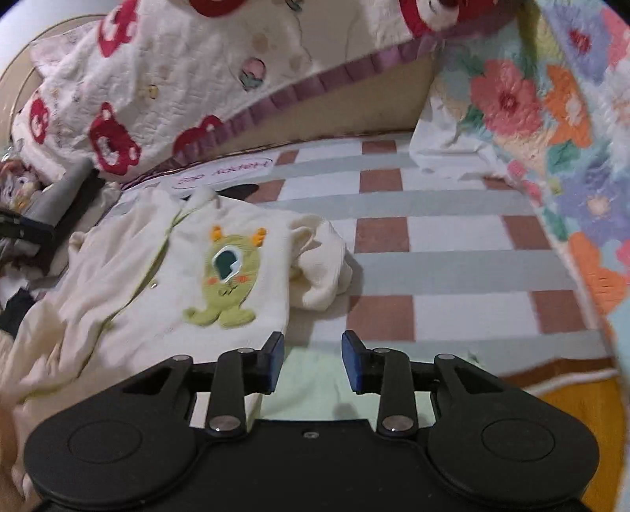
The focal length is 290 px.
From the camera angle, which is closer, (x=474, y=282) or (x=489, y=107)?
(x=474, y=282)

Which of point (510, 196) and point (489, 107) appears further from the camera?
point (489, 107)

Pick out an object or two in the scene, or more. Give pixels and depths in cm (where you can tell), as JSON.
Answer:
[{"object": "romper", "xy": [130, 299], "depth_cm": 36.4}, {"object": "floral quilt", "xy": [551, 118]}, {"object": "pale green quilt", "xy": [315, 390], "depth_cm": 25.2}, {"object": "red bear-print blanket", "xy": [165, 91], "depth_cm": 58.0}]

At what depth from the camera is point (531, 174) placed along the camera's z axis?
1.101ft

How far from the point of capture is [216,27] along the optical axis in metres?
0.449

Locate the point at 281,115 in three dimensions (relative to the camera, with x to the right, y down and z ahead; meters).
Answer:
(-0.067, -0.360, 0.601)

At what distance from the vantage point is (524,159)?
34.6 cm

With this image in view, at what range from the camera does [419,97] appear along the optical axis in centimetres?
50.8

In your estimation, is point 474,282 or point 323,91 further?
point 323,91

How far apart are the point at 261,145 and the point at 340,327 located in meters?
0.545

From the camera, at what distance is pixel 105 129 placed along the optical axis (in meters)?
0.678

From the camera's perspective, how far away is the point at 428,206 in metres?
0.375

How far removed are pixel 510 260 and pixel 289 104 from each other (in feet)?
1.774

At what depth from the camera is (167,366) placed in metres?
0.081

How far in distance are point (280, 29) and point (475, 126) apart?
43.2 cm

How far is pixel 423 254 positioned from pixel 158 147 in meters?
0.773

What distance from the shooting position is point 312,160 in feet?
1.897

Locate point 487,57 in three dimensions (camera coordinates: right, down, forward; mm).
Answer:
(328, -400, 361)
